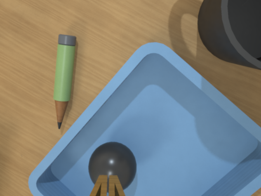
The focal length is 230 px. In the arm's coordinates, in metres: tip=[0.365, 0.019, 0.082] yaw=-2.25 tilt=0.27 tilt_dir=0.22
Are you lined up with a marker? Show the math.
Marker: pixel (64, 75)
Spot straight below the gripper: (133, 121)
Gap right in the picture ≈ -0.064 m
Gap up in the picture ≈ 0.041 m
Picture right, in the arm's axes = (cos(yaw), sin(yaw)) = (cos(-2.25), sin(-2.25)) = (-0.628, -0.778)
Picture up, in the arm's axes = (-sin(yaw), cos(yaw)) = (0.778, -0.628)
Move = gap right × picture right + gap up × picture up = -0.064 × (-0.628, -0.778) + 0.041 × (0.778, -0.628) = (0.072, 0.024) m
Target = tip + move = (0.365, 0.019) + (0.072, 0.024) = (0.437, 0.043) m
Length of the move = √(0.072² + 0.024²) = 0.076 m
Lined up (within 0.02 m)? 0.076 ≥ 0.02, so no
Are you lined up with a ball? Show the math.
Ball: pixel (113, 163)
Spot straight below the gripper: (133, 121)
Gap right in the picture ≈ -0.010 m
Gap up in the picture ≈ -0.024 m
Picture right, in the arm's axes = (cos(yaw), sin(yaw)) = (cos(-2.25), sin(-2.25)) = (-0.628, -0.778)
Picture up, in the arm's axes = (-sin(yaw), cos(yaw)) = (0.778, -0.628)
Move = gap right × picture right + gap up × picture up = -0.010 × (-0.628, -0.778) + (-0.024) × (0.778, -0.628) = (-0.012, 0.023) m
Target = tip + move = (0.365, 0.019) + (-0.012, 0.023) = (0.353, 0.042) m
Length of the move = √((-0.012)² + 0.023²) = 0.026 m
Lined up (within 0.02 m)? 0.026 ≥ 0.02, so no
